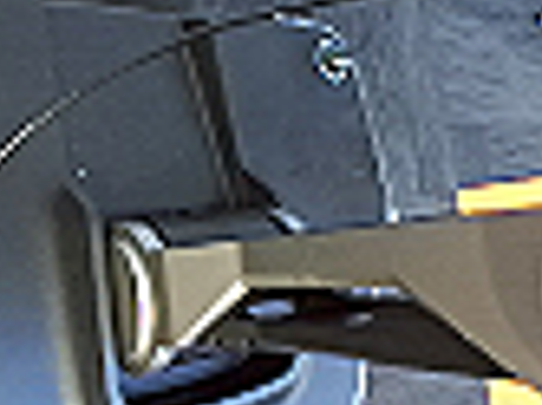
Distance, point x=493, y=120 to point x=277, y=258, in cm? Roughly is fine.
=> Estimated: 128 centimetres.
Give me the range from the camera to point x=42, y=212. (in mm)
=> The camera is 512 millimetres from point x=42, y=212.
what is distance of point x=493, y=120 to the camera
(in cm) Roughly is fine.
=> Depth: 150 centimetres.
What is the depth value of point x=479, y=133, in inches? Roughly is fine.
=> About 58 inches.
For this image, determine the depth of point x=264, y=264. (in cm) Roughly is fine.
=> Around 38 centimetres.
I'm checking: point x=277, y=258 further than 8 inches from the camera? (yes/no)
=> Yes
